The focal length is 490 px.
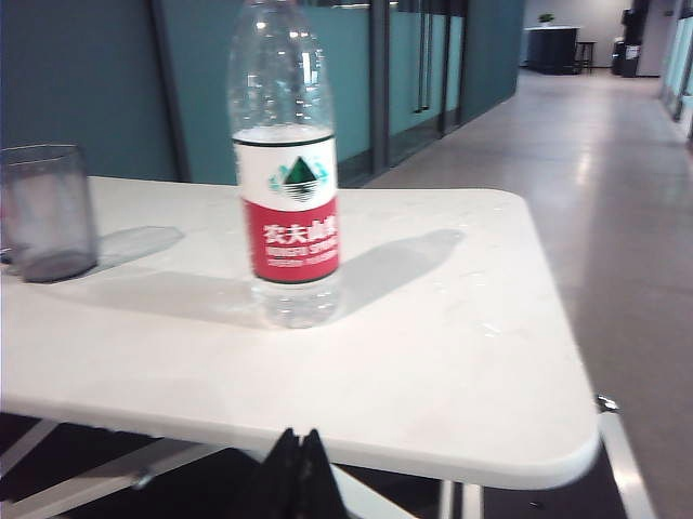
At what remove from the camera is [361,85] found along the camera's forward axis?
10.799 ft

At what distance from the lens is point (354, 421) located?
0.255 metres

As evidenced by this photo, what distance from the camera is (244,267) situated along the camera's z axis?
0.435 m

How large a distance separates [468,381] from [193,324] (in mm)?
191

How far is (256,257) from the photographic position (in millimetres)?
326

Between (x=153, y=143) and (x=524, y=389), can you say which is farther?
(x=153, y=143)

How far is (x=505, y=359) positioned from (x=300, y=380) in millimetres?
124

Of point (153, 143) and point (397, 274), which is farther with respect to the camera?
point (153, 143)

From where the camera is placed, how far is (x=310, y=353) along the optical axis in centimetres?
31.3

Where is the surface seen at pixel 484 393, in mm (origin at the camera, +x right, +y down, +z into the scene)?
(73, 75, 273)

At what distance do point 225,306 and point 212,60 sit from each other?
6.465 feet

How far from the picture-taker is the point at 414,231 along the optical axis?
1.653 ft

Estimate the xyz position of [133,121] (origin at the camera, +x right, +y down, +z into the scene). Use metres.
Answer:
(-0.789, -0.492, 1.783)

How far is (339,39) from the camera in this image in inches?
116.52

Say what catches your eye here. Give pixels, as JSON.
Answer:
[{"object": "mineral water bottle", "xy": [284, 161]}, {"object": "clear faceted mug", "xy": [46, 211]}]

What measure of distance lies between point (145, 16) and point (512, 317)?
1.879m

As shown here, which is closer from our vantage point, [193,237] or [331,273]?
[331,273]

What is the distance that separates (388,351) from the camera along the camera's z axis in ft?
1.018
